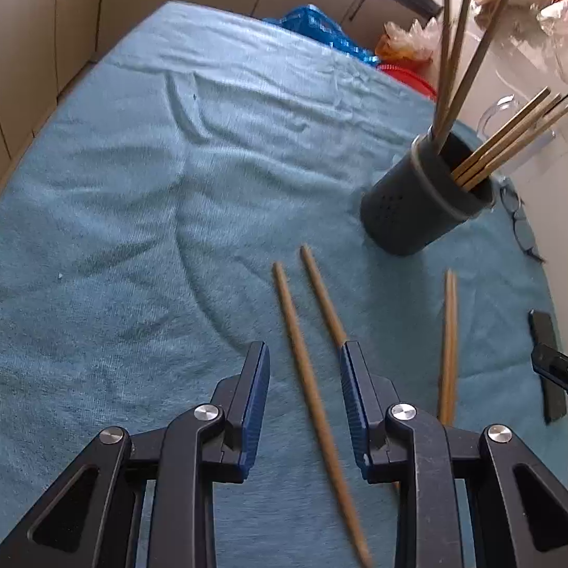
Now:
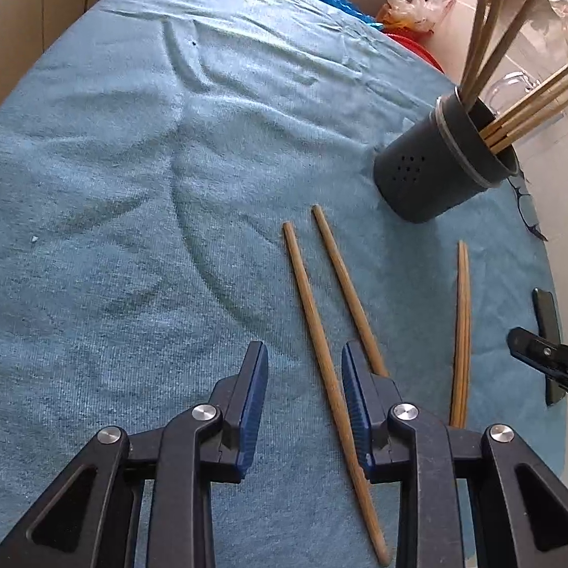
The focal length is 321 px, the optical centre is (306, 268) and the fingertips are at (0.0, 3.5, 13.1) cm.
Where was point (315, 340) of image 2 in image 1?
[301, 365]
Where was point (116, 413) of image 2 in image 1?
[127, 421]
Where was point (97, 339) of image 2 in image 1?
[113, 360]
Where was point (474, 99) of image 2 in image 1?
[443, 139]
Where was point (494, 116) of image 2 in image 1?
[471, 151]
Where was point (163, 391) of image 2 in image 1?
[168, 404]
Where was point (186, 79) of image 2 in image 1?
[187, 132]
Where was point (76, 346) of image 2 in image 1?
[96, 366]
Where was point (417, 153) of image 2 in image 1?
[396, 193]
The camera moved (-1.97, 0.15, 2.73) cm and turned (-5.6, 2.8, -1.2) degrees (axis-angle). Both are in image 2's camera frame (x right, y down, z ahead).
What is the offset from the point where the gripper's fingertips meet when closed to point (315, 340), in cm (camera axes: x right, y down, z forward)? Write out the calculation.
Same point in image 1: (301, 365)
Lens distortion: small
Without the rotation = (301, 365) rotated by (5.6, -2.8, 1.2) degrees = (284, 332)
Shift in x = 284 − 315 = -31 px
Pixels from centre = 284 − 306 = -22 px
Depth = (focal length × move right − pixels from centre × move ahead) / shift = (321 × (-1.97) − (-22) × 2.73) / (-31) = (-632.37 − (-60.06)) / (-31) = -572.31 / (-31) = 18.5 cm
Right of the camera = (x − centre x) × depth / focal length = (315 − 306) × 18.5 / 321 = 0.5 cm
Down from the camera = (y − centre y) × depth / focal length = (340 − 268) × 18.5 / 321 = 4.1 cm
From the fingertips = (right, down, depth) − fingertips = (0.5, 4.1, 18.5) − (0.0, 3.5, 13.1) = (0.5, 0.6, 5.4) cm
Between the fingers? no
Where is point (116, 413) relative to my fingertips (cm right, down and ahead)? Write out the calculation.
Same point in image 1: (127, 421)
Lens distortion: too large to triangulate
Depth by eye ≈ 11.8 cm
Right of the camera ≈ -8.8 cm
Down from the camera ≈ 6.7 cm
From the fingertips = (right, down, depth) − fingertips = (-8.8, 6.7, 11.8) − (0.0, 3.5, 13.1) = (-8.8, 3.2, -1.3) cm
Between the fingers? no
